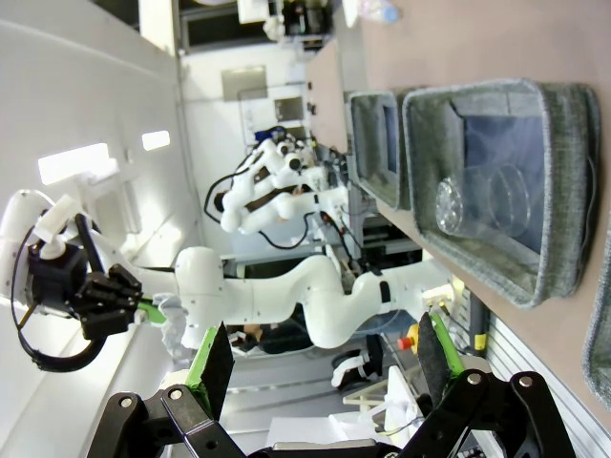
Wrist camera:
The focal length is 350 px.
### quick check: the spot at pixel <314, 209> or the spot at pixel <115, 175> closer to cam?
spot at pixel <314, 209>

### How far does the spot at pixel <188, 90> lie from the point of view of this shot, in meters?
5.35

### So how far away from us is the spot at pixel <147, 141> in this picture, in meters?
3.80

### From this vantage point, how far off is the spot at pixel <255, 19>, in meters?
4.15

